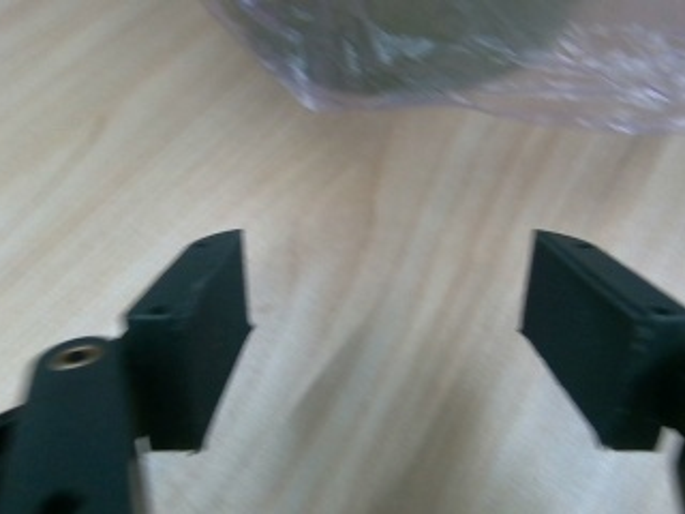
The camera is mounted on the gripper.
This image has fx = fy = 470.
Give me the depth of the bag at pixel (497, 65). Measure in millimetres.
Roughly 179 mm.
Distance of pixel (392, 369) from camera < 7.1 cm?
Nope.
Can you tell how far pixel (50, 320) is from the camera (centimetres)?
Roughly 14.2 cm.
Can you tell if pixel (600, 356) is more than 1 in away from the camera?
Yep.
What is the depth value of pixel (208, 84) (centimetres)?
Roughly 18.8 cm.
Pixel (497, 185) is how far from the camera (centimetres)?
Roughly 15.4 cm.
